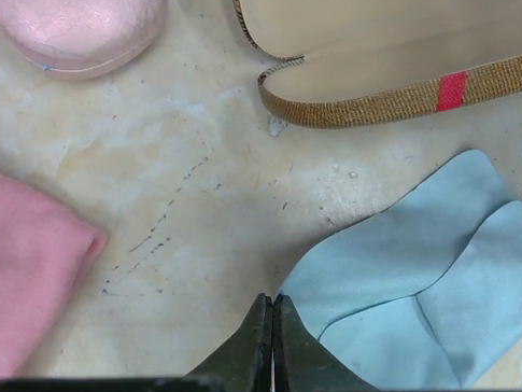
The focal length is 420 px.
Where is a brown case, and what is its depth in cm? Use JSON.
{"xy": [368, 58], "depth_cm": 18.3}
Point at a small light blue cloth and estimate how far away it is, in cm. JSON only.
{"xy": [419, 295], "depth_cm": 17.3}
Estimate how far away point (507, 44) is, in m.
0.195
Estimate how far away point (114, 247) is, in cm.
16.6
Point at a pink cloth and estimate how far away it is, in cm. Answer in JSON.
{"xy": [6, 252], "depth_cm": 14.0}
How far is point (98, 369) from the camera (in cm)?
16.5
